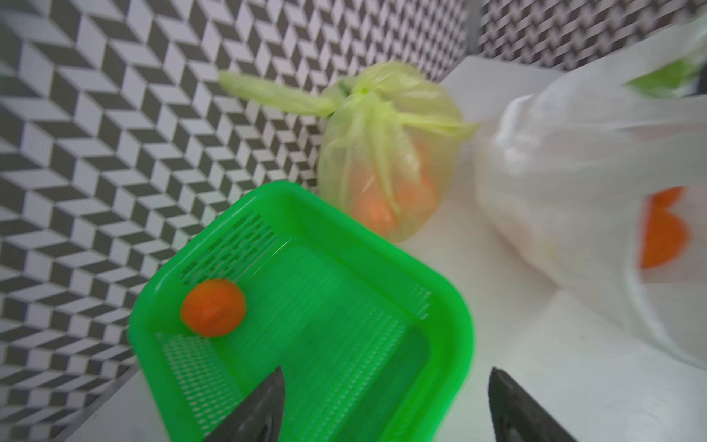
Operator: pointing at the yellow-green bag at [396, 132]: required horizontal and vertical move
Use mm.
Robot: right 29 millimeters, then up 57 millimeters
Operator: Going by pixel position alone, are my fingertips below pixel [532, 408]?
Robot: no
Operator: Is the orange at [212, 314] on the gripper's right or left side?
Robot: left
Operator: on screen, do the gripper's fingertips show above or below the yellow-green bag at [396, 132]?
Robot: below
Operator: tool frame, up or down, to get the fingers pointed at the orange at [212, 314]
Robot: down
